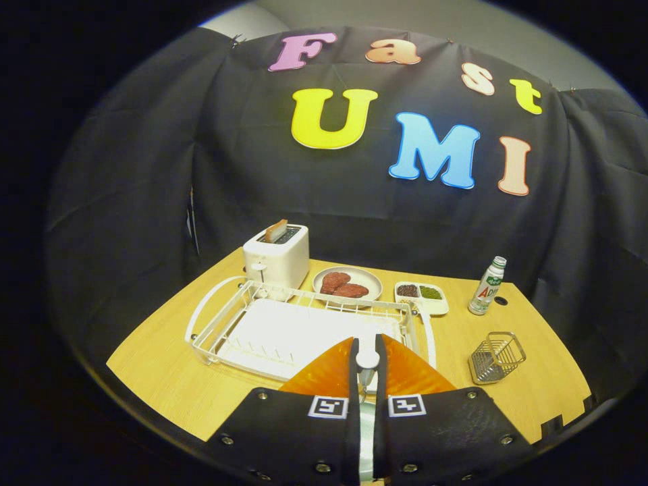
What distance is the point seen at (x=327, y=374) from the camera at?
0.088m.
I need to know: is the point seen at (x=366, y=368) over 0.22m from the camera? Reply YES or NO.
NO.
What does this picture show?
A gripper reaches over a wooden table with a toaster, a dish rack, food in dishes, a bottle and a small basket, in front of a black cloth with colourful letters.
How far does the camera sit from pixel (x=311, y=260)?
0.801m.
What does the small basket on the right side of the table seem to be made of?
It seems to be made of metal wire.
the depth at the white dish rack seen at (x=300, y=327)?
0.453m.
